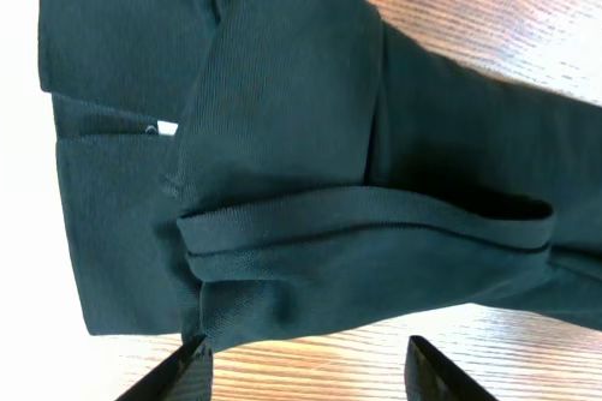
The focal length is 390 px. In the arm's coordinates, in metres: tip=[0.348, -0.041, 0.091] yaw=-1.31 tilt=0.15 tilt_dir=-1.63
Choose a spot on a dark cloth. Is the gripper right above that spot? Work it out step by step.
Dark cloth: at (376, 185)
Spot straight below the gripper: (284, 207)
Error right in the image ≈ 0.042 m
Error up in the image ≈ 0.003 m
Image right, in the arm's axes = (cos(yaw), sin(yaw)) = (cos(-1.31), sin(-1.31)) = (0.258, -0.966)
Image up, in the arm's axes = (-sin(yaw), cos(yaw)) = (0.966, 0.258)
Move = error right × image right + error up × image up = 0.042 × (0.258, -0.966) + 0.003 × (0.966, 0.258) = (0.014, -0.040) m
Goal = tip + move = (0.348, -0.041) + (0.014, -0.040) = (0.362, -0.081) m
Distance to move = √(0.014² + (-0.040)²) = 0.042 m
Lined up (within 0.02 m)? 0.042 ≥ 0.02, so no
